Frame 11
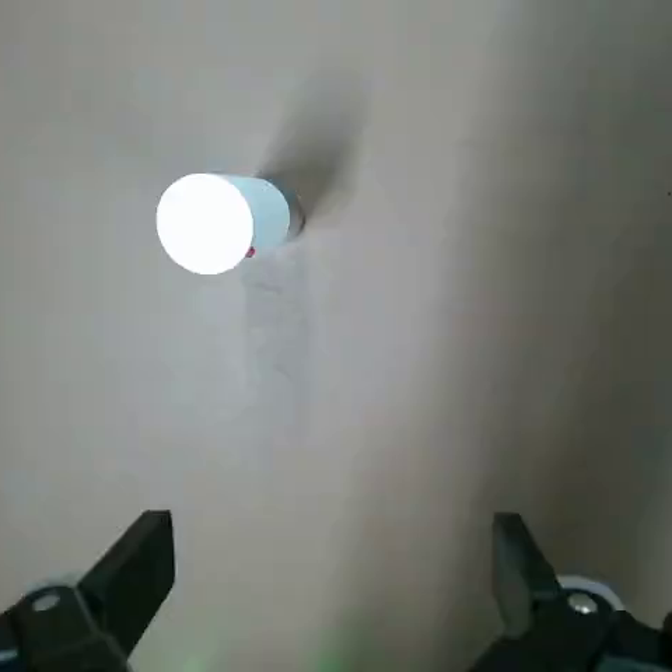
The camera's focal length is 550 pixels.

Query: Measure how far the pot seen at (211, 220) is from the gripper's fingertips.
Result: 224 mm
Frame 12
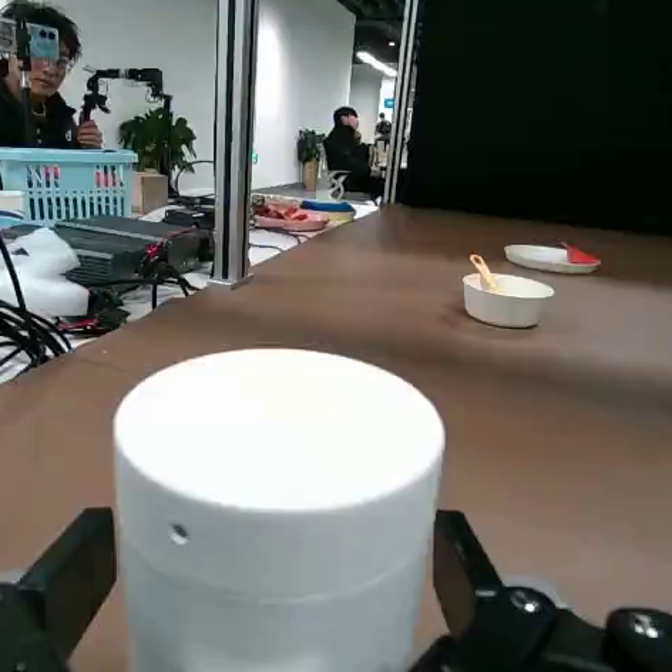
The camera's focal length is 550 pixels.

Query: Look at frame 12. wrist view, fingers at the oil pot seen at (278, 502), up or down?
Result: Up
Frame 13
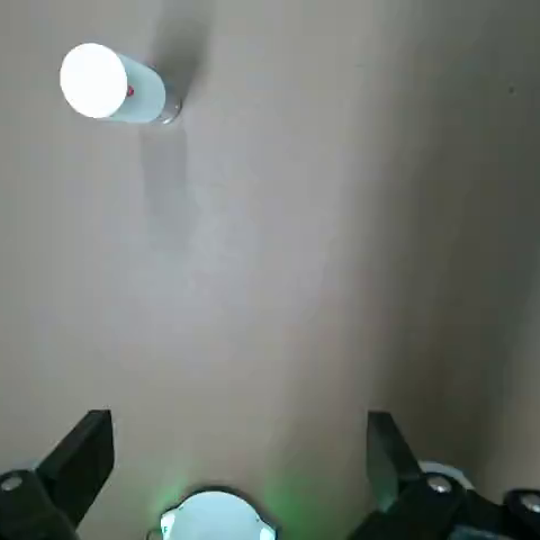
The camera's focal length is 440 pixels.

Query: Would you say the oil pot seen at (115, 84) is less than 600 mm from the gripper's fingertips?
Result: Yes
